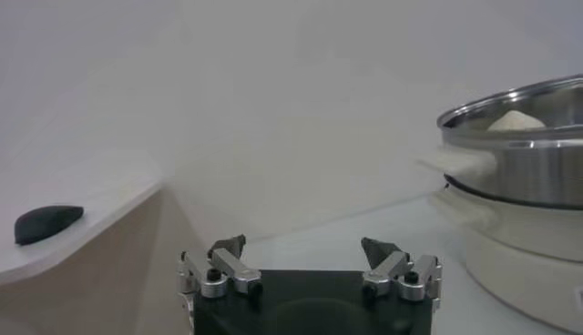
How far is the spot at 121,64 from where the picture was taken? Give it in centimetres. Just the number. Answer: 60.2
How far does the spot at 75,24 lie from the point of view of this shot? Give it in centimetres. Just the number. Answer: 58.2
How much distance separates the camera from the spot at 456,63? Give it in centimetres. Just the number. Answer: 61.5
